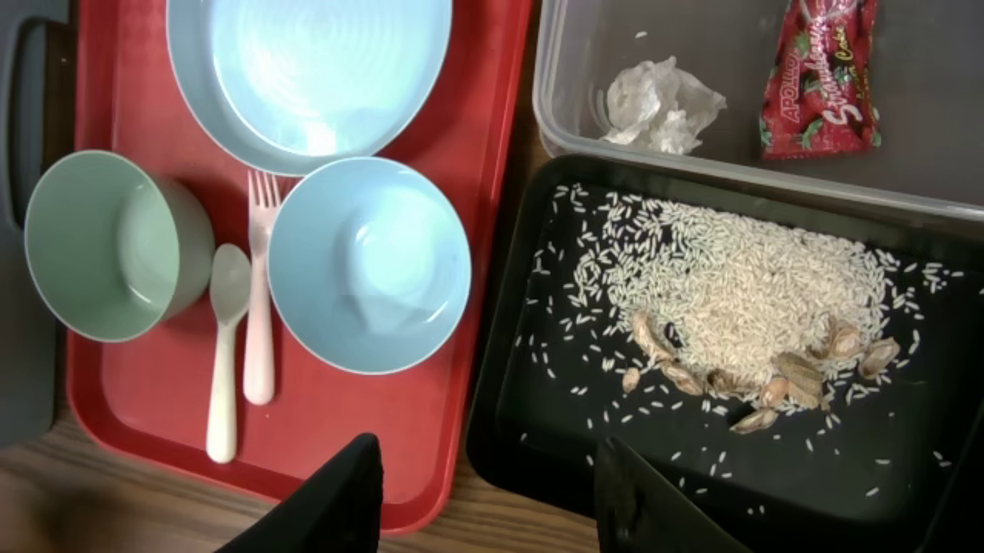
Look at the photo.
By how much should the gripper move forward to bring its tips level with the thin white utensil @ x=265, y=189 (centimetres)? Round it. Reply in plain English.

To be level with the thin white utensil @ x=265, y=189, the gripper must still advance 24 cm.

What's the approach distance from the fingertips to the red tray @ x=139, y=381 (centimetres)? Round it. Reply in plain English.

The fingertips would draw level with the red tray @ x=139, y=381 after a forward move of 23 cm.

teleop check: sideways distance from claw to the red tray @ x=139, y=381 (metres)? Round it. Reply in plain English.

In the left-right direction, the red tray @ x=139, y=381 is displaced from the claw by 0.26 m to the left.

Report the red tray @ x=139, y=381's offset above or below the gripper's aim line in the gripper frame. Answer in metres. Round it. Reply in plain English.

The TCP, moving up or down in the gripper frame to center on the red tray @ x=139, y=381, needs to go 0.15 m down.

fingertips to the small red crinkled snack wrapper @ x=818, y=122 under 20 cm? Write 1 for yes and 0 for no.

0

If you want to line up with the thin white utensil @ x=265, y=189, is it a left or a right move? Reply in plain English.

For alignment with the thin white utensil @ x=265, y=189, the direction of travel is left.

